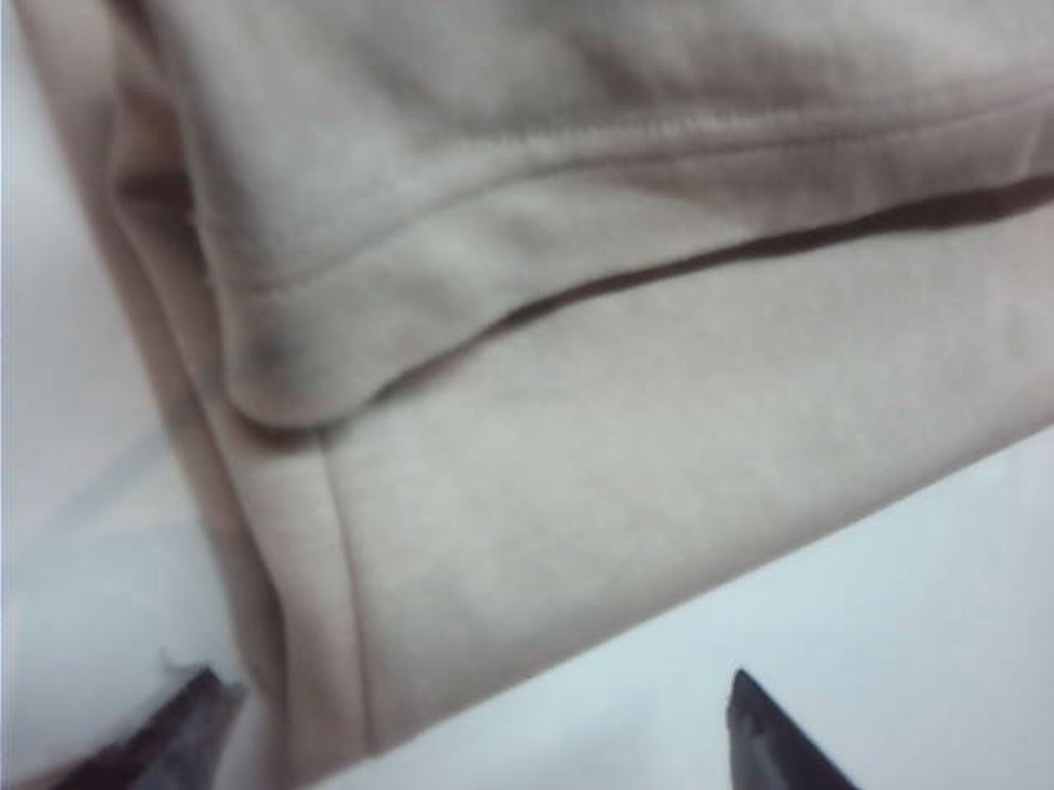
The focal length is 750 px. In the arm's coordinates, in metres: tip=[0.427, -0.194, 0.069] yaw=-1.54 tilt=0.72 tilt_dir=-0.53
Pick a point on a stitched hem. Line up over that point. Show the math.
Stitched hem: at (313, 578)
Going straight down, the gripper lands at: (425, 660)
Error right in the picture ≈ -0.017 m
Error up in the picture ≈ 0.013 m
Picture right, in the arm's axes = (cos(yaw), sin(yaw)) = (cos(-1.54), sin(-1.54)) = (0.031, -1.000)
Picture up, in the arm's axes = (-sin(yaw), cos(yaw)) = (1.000, 0.031)
Move = error right × picture right + error up × picture up = -0.017 × (0.031, -1.000) + 0.013 × (1.000, 0.031) = (0.012, 0.017) m
New position = tip + move = (0.427, -0.194) + (0.012, 0.017) = (0.439, -0.177) m
Distance to move = √(0.012² + 0.017²) = 0.021 m
Lined up to begin with (within 0.02 m)? 0.021 ≥ 0.02, so no
